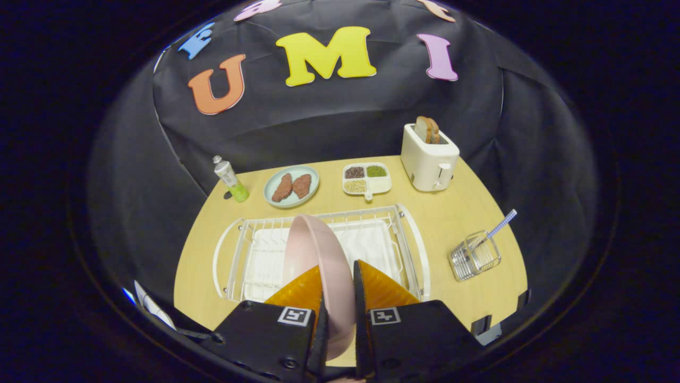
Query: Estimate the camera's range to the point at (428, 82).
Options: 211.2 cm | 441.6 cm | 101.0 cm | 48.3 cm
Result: 48.3 cm
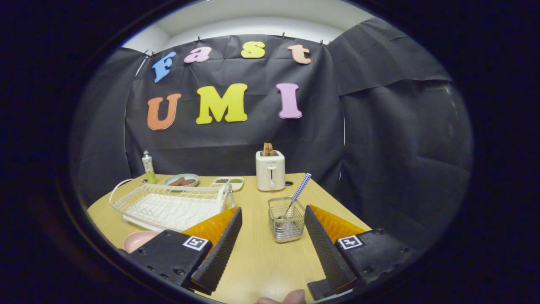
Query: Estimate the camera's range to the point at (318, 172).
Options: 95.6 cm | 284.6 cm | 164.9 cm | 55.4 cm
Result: 95.6 cm
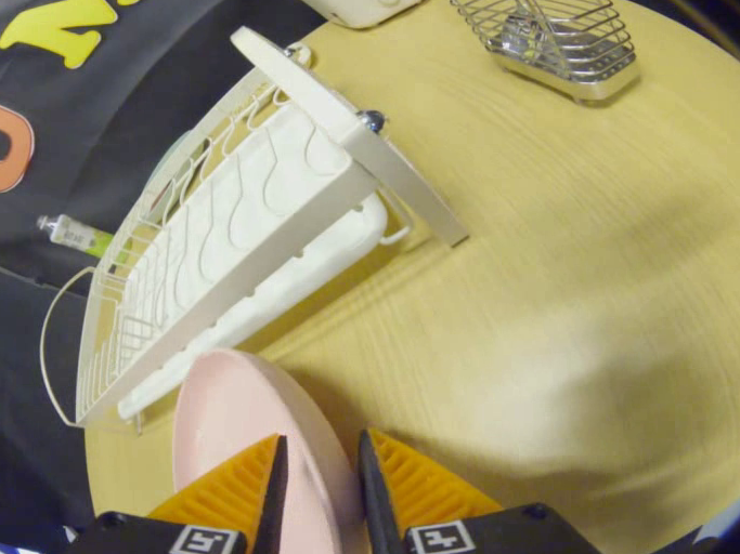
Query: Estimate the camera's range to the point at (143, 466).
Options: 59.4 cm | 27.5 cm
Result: 27.5 cm
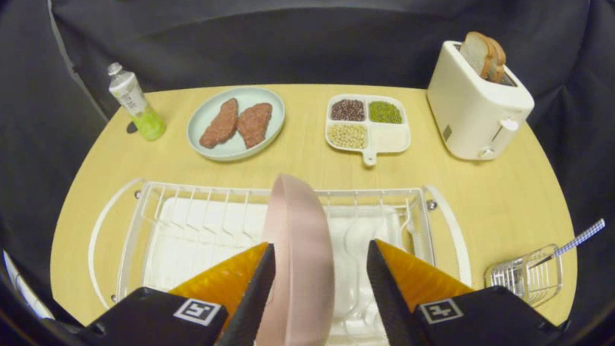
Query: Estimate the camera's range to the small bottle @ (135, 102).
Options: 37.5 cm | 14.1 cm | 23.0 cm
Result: 37.5 cm
